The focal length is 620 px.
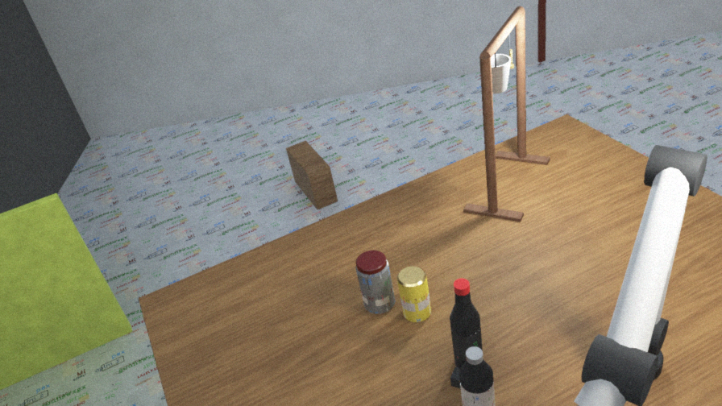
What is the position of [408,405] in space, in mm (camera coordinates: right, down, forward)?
(97, 411, 1260)

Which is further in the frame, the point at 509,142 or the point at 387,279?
the point at 509,142

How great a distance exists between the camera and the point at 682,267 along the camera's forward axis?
56.45 inches

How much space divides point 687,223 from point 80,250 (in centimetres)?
225.5

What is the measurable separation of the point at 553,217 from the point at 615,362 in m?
0.867

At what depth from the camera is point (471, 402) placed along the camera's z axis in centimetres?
114.8

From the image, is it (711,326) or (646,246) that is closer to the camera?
(646,246)

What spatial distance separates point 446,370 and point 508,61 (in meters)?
0.767

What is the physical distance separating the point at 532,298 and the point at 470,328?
0.283m

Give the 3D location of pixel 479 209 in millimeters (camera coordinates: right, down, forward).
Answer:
(327, 17, 1710)

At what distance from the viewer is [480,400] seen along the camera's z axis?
1139 millimetres

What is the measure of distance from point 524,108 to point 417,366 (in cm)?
83.5

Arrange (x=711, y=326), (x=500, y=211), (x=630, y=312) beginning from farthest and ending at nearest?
1. (x=500, y=211)
2. (x=711, y=326)
3. (x=630, y=312)

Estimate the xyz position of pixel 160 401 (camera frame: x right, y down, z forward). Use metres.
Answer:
(-0.824, 0.817, 2.559)

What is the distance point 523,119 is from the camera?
1793 millimetres

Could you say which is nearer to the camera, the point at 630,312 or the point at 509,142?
the point at 630,312

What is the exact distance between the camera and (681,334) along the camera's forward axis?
1.288m

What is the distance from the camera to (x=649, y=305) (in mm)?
869

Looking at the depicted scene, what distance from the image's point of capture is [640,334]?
2.767 feet

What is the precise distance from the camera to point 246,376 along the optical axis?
1.390 meters

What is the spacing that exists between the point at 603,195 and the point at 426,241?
501 millimetres

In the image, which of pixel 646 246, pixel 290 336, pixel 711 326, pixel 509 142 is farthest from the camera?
pixel 509 142

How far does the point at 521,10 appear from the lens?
5.242 feet
